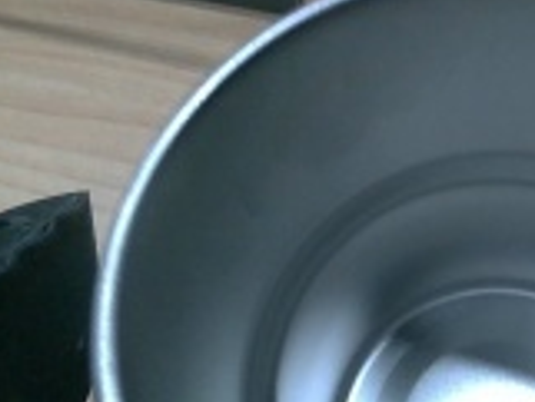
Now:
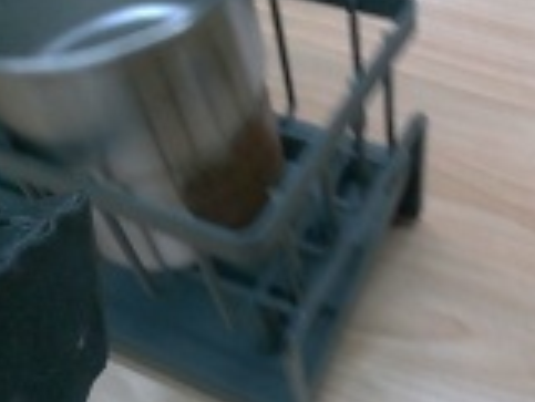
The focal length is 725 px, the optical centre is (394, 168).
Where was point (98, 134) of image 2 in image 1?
out of view
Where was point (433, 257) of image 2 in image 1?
out of view
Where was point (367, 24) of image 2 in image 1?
out of view
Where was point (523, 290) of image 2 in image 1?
out of view
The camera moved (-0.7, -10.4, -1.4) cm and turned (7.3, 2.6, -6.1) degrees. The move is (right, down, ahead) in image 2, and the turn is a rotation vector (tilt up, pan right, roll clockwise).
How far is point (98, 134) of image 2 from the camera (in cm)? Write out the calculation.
Same point in image 1: out of view, so can't triangulate
Estimated depth ≈ 15.9 cm
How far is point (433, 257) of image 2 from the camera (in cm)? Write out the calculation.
Same point in image 1: out of view, so can't triangulate
Estimated depth ≈ 26.7 cm
